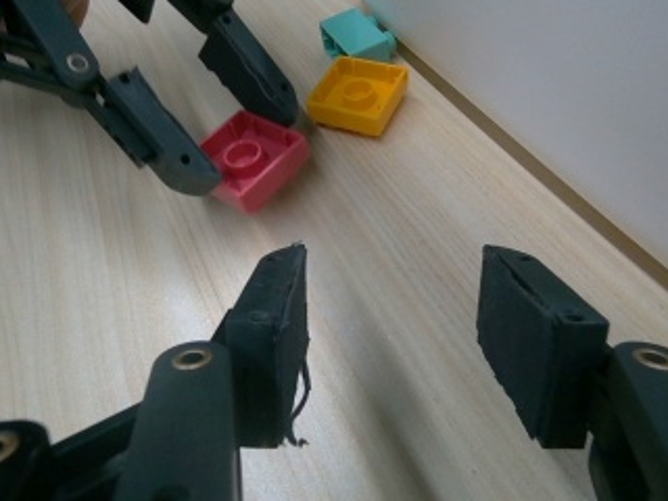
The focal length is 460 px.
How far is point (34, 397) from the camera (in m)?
0.142
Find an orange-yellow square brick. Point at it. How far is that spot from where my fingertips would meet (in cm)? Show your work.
Where the fingertips would meet: pixel (389, 276), depth ~ 11.2 cm
Orange-yellow square brick: pixel (353, 101), depth ~ 18.2 cm
Forward = object depth - fingertip depth = 18.2 - 11.2 = 7.0 cm
Right of the fingertips ~ -0.9 cm
Down from the fingertips ~ -6.6 cm
Distance = sqrt(forward**2 + right**2 + down**2) = sqrt(7.0**2 + (-0.9)**2 + (-6.6)**2) = 9.7 cm
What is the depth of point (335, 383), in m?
0.132
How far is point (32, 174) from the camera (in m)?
0.199
